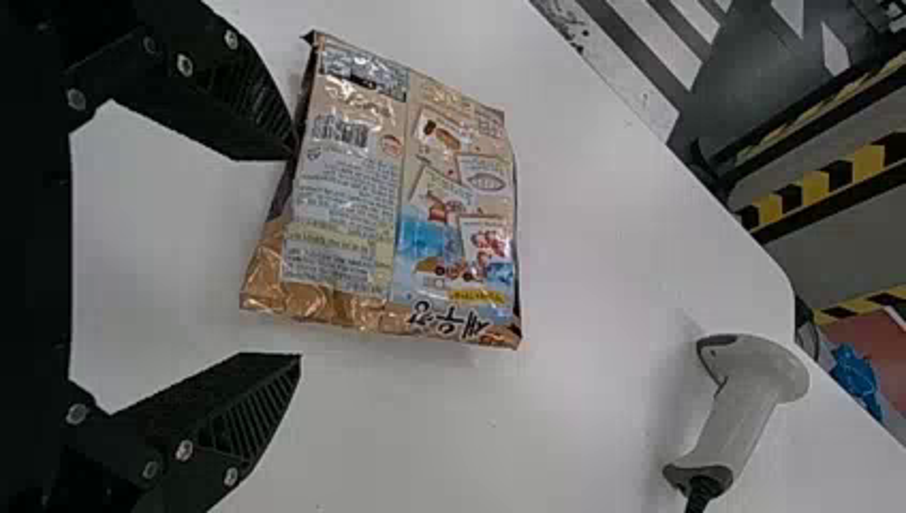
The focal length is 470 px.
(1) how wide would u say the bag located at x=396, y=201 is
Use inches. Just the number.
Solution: 5.9
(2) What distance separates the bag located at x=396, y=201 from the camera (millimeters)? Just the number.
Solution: 286
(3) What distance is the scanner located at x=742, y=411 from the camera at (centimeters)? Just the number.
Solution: 35.4
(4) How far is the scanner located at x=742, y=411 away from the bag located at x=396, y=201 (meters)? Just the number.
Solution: 0.306
